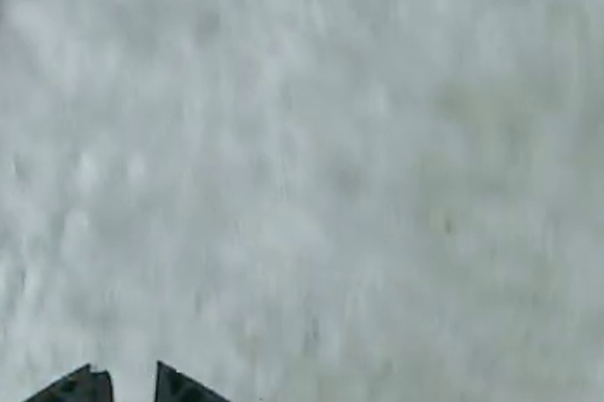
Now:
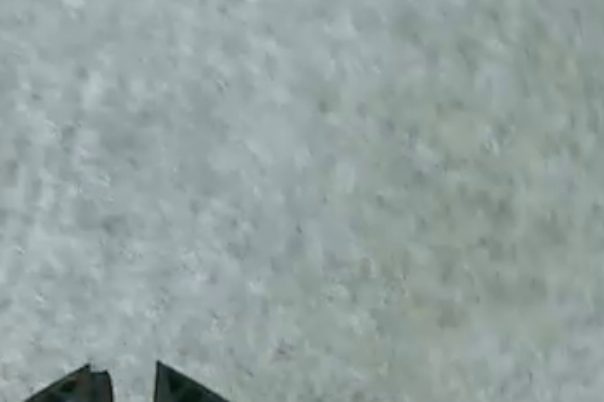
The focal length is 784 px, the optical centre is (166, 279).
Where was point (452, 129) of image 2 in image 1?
[487, 221]
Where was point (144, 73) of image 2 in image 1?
[145, 155]
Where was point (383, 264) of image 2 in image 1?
[401, 361]
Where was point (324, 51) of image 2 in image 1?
[349, 135]
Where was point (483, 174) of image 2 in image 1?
[518, 270]
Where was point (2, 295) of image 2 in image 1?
out of view
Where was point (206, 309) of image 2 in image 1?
out of view
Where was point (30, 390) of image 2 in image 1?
out of view
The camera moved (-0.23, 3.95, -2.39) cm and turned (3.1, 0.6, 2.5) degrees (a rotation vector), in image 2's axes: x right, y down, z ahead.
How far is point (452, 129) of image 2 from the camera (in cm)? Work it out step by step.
In image 1: (487, 221)
Lens distortion: small
Corrected for the turn = (487, 221) rotated by (-3.1, -0.6, -2.5) degrees = (475, 250)
Shift in y = 250 - 129 = 121 px
Pixels from centre = 250 - 279 = -29 px
Depth = (focal length * move down - pixels from centre * move ahead) / shift = (784 * 3.95 - (-29) * (-2.39)) / 121 = (3096.8 - 69.31) / 121 = 3027.49 / 121 = 25.0 cm
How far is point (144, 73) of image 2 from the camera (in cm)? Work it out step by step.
In image 1: (145, 155)
Lens distortion: small
Corrected for the turn = (145, 155) rotated by (-3.1, -0.6, -2.5) degrees = (133, 199)
Shift in y = 199 - 73 = 126 px
Pixels from centre = 199 - 279 = -80 px
Depth = (focal length * move down - pixels from centre * move ahead) / shift = (784 * 3.95 - (-80) * (-2.39)) / 126 = (3096.8 - 191.2) / 126 = 2905.6 / 126 = 23.1 cm
